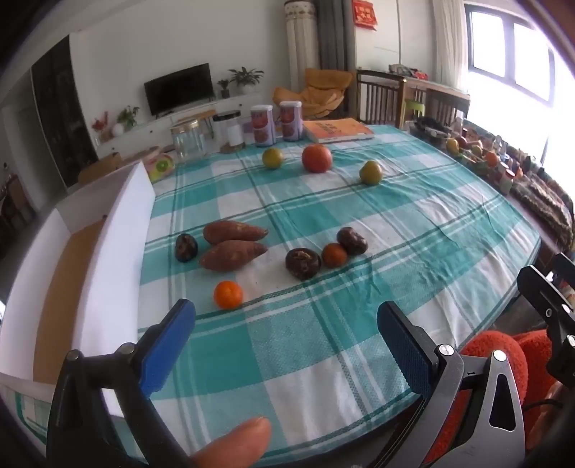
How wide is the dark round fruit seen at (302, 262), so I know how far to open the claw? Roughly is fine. Roughly 2 inches.
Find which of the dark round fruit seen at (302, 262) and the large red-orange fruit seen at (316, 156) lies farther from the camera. The large red-orange fruit, it's more distant.
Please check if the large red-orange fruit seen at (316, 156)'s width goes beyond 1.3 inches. Yes
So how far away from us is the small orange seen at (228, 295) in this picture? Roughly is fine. It's 10 inches away.
